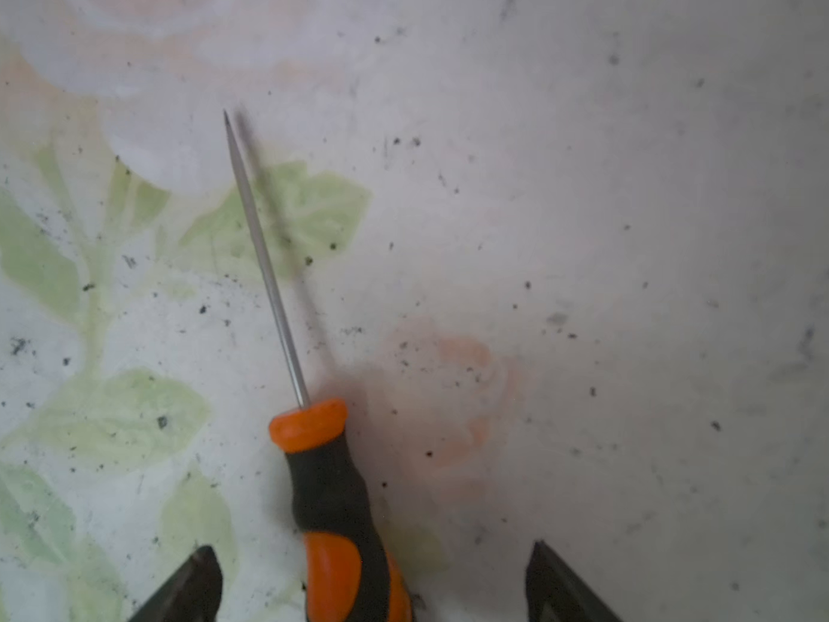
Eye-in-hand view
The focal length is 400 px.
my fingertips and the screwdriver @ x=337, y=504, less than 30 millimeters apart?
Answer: yes
